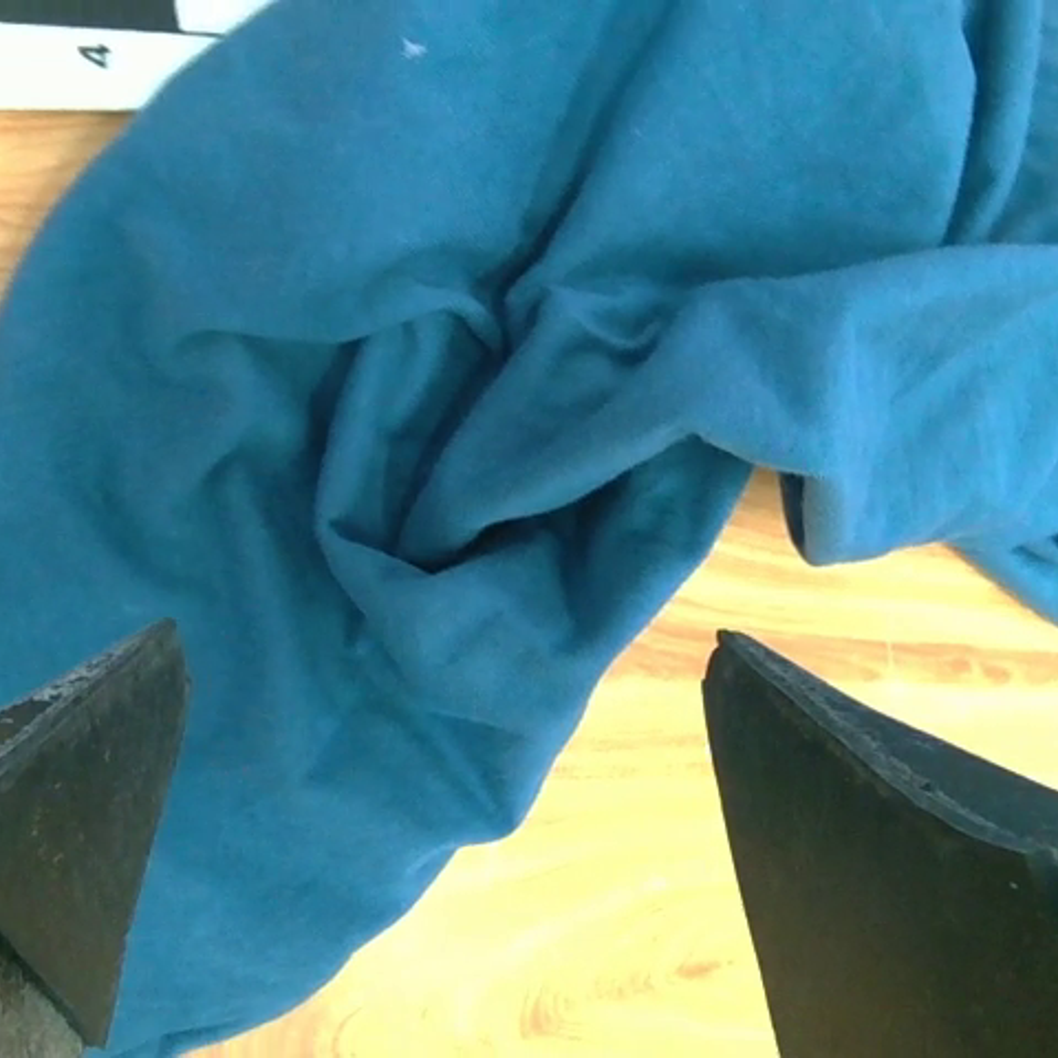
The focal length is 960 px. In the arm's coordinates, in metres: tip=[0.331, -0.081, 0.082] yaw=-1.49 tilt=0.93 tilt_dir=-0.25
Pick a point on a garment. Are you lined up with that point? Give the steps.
Garment: pixel (494, 329)
Where the gripper would land if lowered vertically: (349, 617)
Gap right in the image ≈ 0.032 m
Gap up in the image ≈ 0.061 m
Image right, in the arm's axes = (cos(yaw), sin(yaw)) = (cos(-1.49), sin(-1.49)) = (0.081, -0.997)
Image up, in the arm's axes = (-sin(yaw), cos(yaw)) = (0.997, 0.081)
Move = gap right × image right + gap up × image up = 0.032 × (0.081, -0.997) + 0.061 × (0.997, 0.081) = (0.063, -0.027) m
New position = tip + move = (0.331, -0.081) + (0.063, -0.027) = (0.394, -0.108) m
Distance to move = √(0.063² + (-0.027)²) = 0.069 m
Lined up (within 0.02 m)? 0.069 ≥ 0.02, so no
